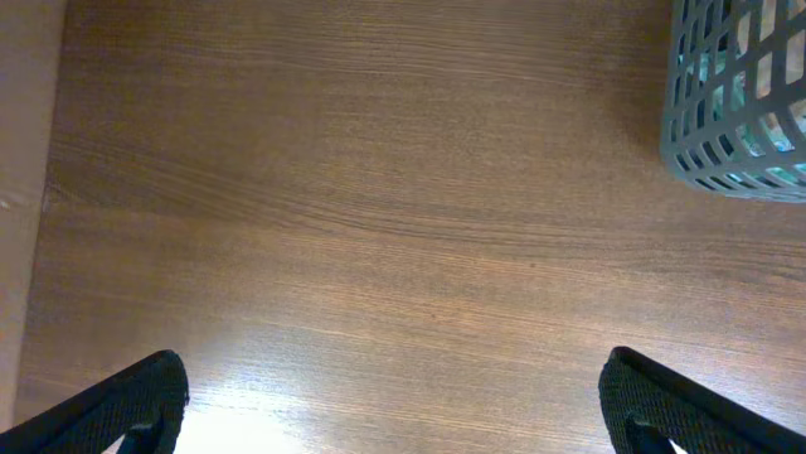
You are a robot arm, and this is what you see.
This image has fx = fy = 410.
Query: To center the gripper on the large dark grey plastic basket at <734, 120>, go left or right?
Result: right
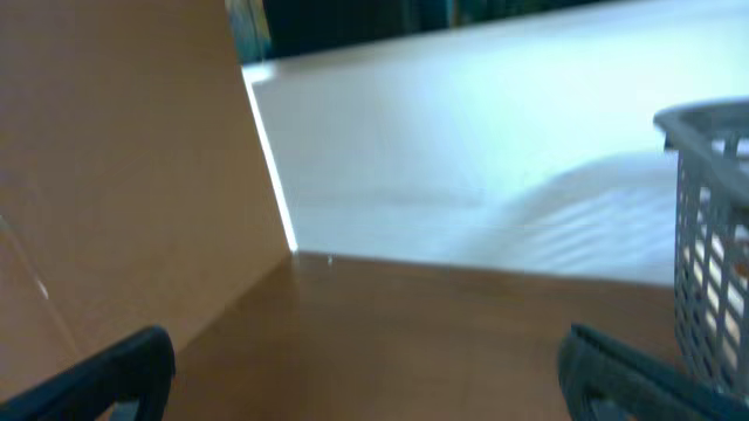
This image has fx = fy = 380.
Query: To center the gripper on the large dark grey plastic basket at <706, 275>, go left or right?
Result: right
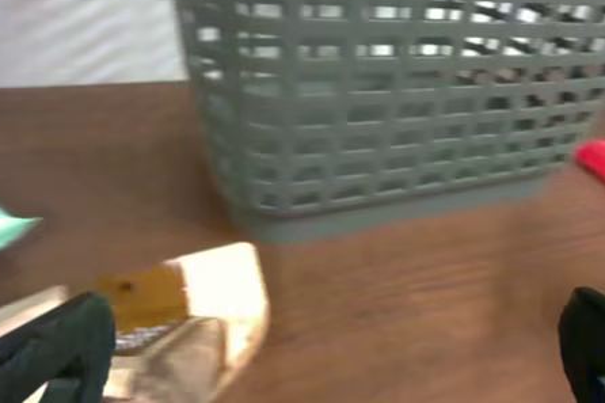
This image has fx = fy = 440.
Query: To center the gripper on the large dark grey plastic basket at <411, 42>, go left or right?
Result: right
